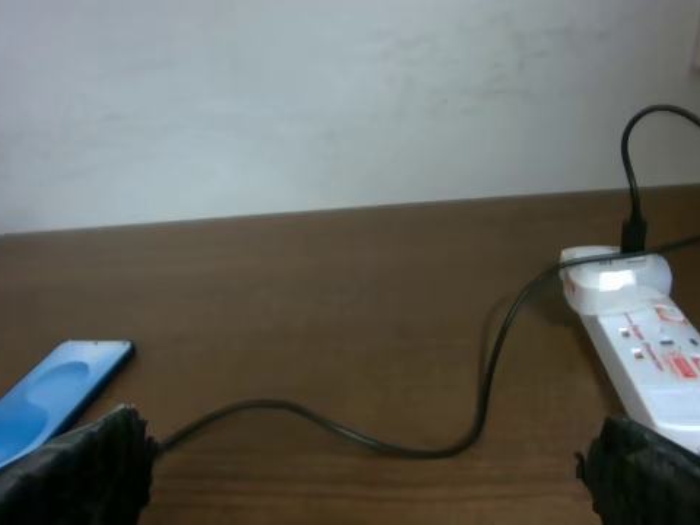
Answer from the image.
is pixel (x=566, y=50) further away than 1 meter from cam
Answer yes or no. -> No.
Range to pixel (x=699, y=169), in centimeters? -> 57.0 centimeters.
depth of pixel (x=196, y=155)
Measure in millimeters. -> 620 millimeters.
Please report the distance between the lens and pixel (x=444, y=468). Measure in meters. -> 0.276 meters.
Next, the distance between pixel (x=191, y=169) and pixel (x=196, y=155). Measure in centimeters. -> 2.2 centimeters.
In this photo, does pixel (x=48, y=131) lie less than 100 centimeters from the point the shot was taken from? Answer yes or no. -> Yes.
